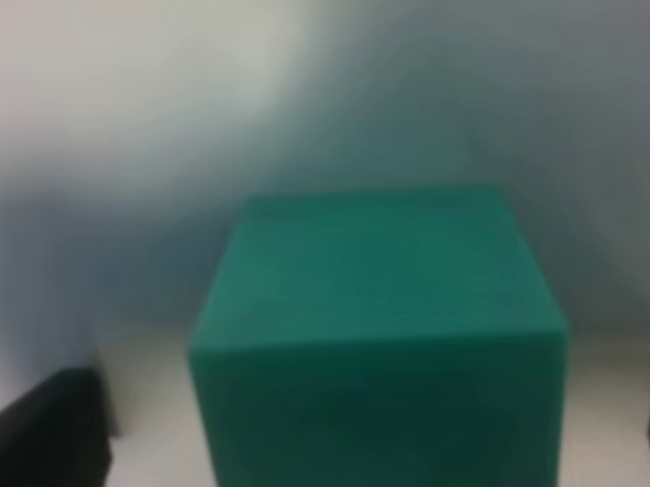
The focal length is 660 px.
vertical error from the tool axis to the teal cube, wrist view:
3 cm up.
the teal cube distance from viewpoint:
8 cm.
